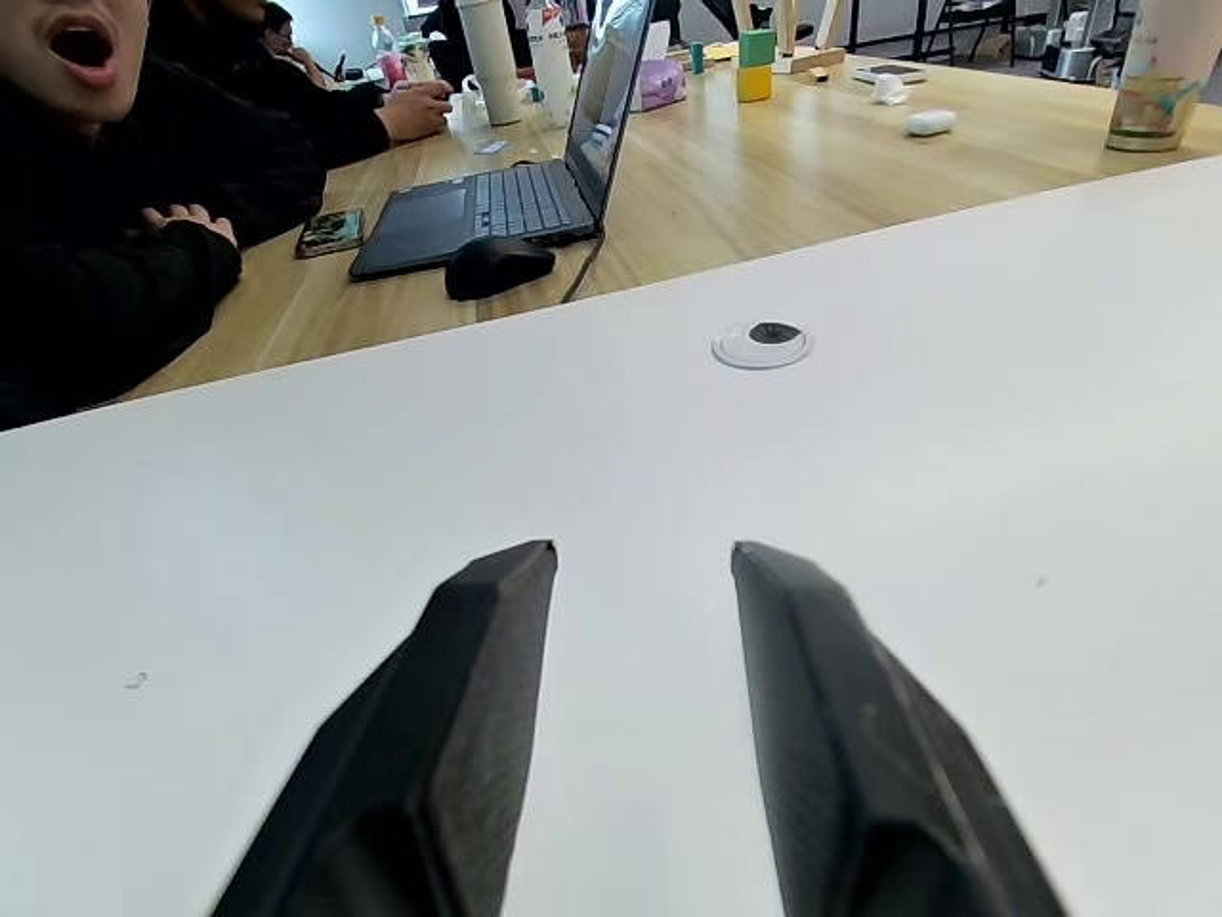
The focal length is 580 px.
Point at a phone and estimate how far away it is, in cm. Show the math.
Pixel: (329, 232)
Endpoints: (298, 239), (363, 226)
Apparent size = sqrt((363 - 298)**2 + (239 - 226)**2) = 66 px
Physical size ~ 7.5 cm
Depth = focal length * physical size / apparent size = 580 * 7.5 / 66 = 65.9 cm
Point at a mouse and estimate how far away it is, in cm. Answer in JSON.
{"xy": [501, 266], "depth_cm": 46.4}
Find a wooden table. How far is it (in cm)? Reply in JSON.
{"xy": [860, 153], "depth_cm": 58.9}
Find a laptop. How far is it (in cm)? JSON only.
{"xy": [505, 193], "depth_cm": 64.2}
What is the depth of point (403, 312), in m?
0.466
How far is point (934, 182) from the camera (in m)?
0.507
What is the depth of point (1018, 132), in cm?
57.4
